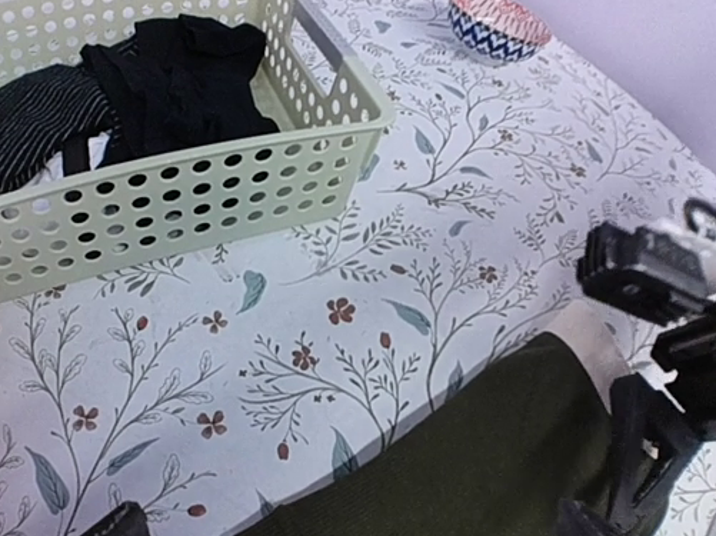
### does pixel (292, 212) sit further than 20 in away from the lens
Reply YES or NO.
NO

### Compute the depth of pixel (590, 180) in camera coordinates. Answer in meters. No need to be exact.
0.41 m

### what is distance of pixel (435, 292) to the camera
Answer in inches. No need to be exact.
11 in

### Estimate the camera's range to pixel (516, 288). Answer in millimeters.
309 mm

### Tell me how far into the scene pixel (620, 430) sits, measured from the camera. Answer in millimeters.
209 mm

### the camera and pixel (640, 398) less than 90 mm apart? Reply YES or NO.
NO

